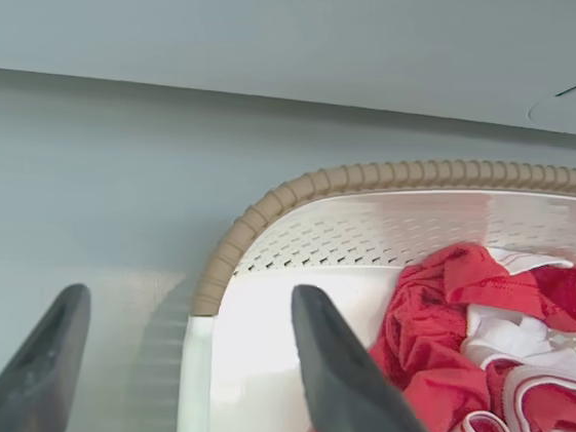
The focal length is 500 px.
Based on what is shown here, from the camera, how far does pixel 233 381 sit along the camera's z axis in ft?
0.90

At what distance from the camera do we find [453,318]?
291 mm

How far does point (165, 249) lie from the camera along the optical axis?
0.915 feet

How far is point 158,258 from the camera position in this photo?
27.8 centimetres

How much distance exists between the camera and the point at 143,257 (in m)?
0.28

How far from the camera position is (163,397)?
27.3cm

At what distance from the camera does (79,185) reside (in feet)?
0.94

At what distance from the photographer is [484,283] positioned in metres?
0.28
